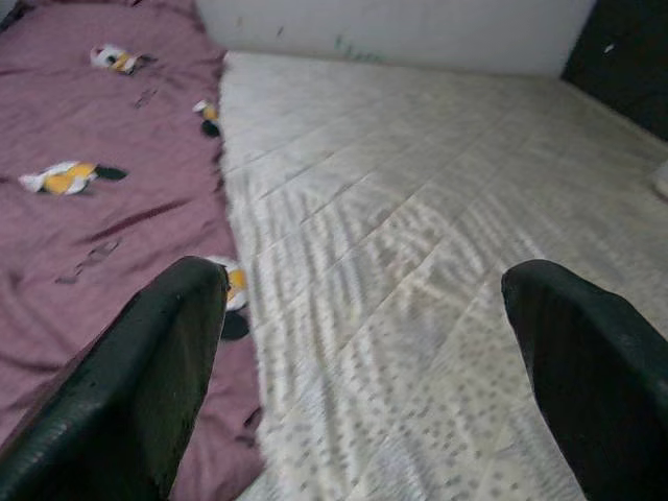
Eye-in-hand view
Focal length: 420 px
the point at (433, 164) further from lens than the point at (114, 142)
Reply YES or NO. YES
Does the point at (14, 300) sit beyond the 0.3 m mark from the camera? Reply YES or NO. YES
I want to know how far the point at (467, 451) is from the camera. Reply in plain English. It's roughly 0.43 m from the lens.
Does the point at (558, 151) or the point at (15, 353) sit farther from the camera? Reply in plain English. The point at (558, 151), I'd say.
